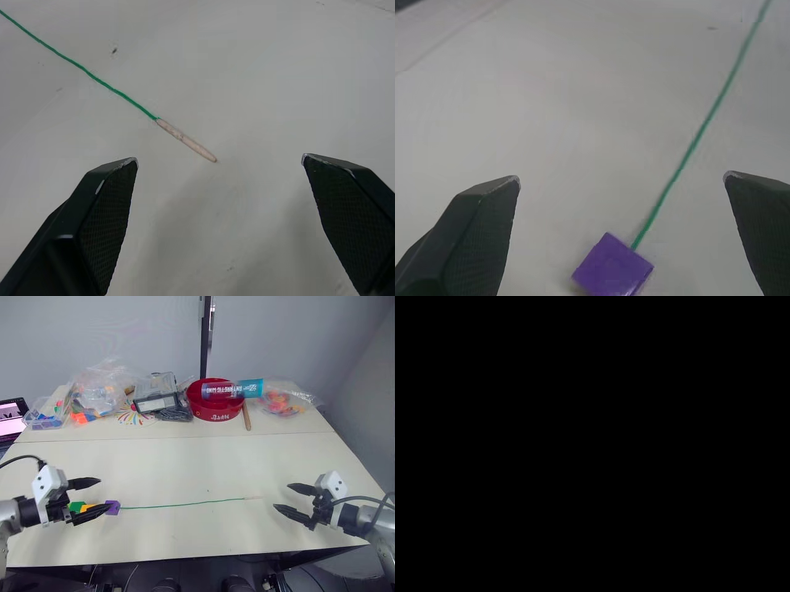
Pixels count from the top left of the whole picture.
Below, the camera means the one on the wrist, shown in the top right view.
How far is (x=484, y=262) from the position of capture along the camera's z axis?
71mm

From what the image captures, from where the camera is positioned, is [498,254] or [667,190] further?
[667,190]

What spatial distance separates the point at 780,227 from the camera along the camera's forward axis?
0.233ft

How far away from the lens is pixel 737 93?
0.771ft

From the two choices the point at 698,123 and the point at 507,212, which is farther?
the point at 698,123

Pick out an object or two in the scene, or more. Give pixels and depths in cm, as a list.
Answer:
- purple block (613, 274): 12.7 cm

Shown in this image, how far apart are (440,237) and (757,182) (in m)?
0.080

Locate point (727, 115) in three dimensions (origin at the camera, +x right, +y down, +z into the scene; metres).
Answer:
(0.098, -0.024, 0.219)

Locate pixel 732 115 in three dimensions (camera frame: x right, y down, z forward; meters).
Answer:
(0.102, -0.024, 0.219)

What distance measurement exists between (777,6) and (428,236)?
0.386 meters

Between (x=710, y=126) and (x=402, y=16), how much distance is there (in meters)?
0.388

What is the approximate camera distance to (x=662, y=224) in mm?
158

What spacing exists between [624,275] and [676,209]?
0.178 feet

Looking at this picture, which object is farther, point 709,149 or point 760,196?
point 709,149

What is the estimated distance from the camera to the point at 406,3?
1.208ft

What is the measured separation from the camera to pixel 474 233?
0.066 meters

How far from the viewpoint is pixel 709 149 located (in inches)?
7.76

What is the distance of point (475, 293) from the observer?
2.61 inches
